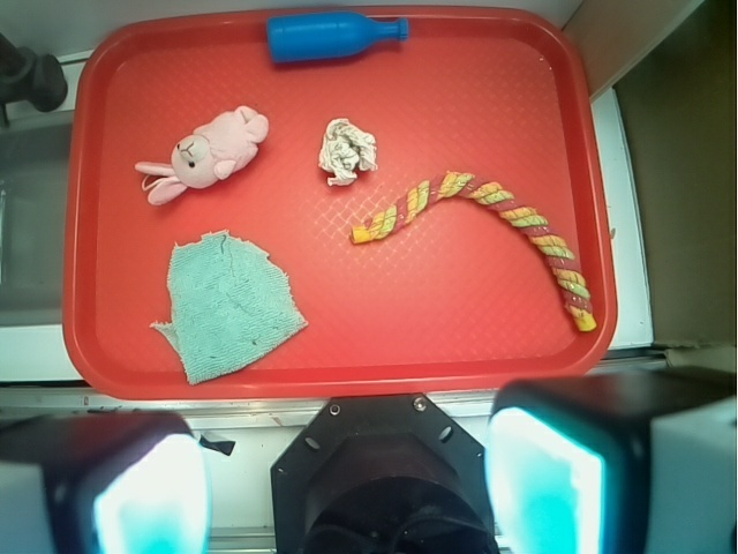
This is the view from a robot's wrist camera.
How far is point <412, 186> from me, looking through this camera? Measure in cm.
31.4 cm
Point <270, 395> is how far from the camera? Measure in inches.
11.1 in
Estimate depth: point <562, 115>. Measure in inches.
12.7 in
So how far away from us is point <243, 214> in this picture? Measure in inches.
12.1 in
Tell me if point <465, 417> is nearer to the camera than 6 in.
no
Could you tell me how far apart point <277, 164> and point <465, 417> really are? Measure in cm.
25.6 cm
